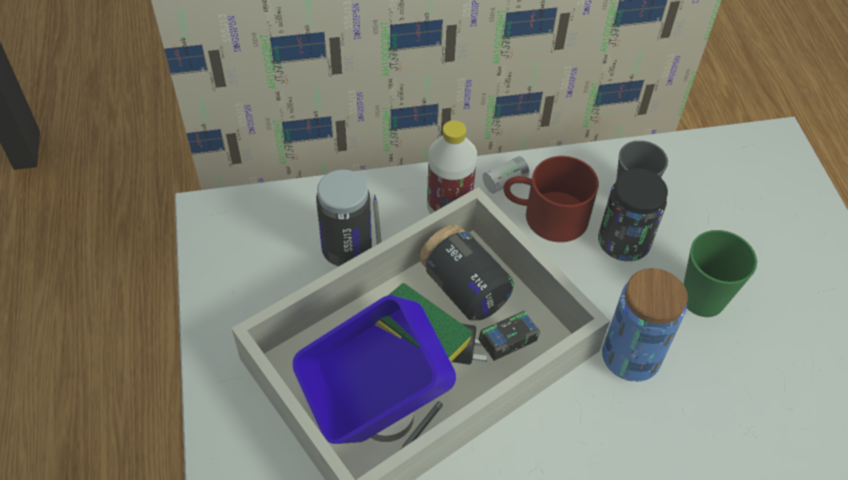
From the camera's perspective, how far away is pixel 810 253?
4.311ft

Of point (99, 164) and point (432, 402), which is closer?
point (432, 402)

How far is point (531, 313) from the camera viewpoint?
1242mm

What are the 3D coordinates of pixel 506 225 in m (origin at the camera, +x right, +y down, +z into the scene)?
(0.108, -0.019, 1.237)

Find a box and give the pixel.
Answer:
[508, 335]

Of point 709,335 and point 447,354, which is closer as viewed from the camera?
point 447,354

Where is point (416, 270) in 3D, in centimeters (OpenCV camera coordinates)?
(-1.0, 4.1, 127.8)

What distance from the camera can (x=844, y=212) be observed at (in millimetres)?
1359

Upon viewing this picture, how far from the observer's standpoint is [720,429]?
115.2 cm

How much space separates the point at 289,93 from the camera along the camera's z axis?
1673 millimetres

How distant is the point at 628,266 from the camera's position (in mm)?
1294

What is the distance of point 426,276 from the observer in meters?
1.273

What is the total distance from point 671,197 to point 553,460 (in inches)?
17.94

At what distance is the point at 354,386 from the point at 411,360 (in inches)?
3.14

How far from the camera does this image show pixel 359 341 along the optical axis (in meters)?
1.136

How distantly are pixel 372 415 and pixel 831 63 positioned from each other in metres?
1.950

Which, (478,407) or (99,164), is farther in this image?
(99,164)

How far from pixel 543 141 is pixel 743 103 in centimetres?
80.0
